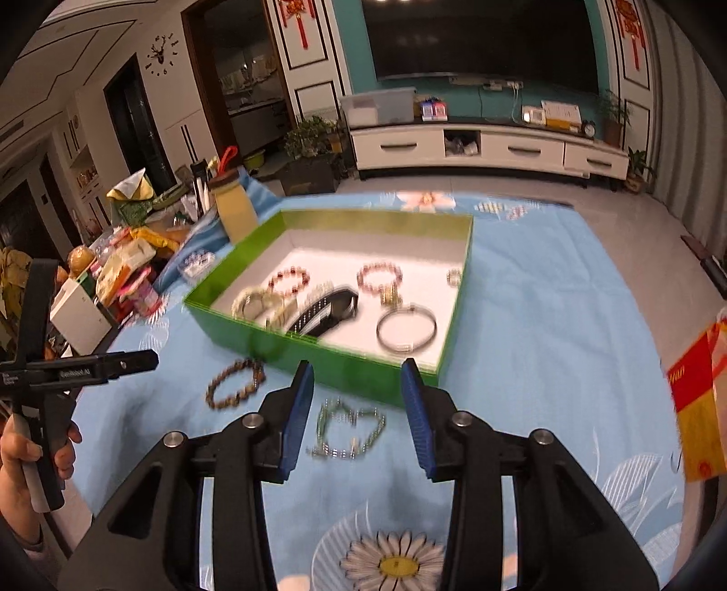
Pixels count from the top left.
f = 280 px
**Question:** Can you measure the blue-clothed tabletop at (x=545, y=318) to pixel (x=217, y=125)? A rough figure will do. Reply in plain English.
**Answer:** About 10 feet, straight-line.

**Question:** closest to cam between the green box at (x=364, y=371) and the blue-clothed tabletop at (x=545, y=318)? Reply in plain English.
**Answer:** The green box, it seems.

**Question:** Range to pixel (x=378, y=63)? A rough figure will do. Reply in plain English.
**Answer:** The camera is 5 feet from pixel (x=378, y=63).

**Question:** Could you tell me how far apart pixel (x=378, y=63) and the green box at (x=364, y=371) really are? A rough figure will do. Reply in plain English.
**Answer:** Straight line: 7 feet.

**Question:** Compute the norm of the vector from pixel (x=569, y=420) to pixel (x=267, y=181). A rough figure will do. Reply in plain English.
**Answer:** Estimated: 9 feet.

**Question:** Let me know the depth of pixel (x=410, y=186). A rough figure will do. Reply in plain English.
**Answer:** I'd estimate 6 feet.

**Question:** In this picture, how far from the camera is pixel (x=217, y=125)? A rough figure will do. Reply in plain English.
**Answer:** I'd estimate 7 feet.

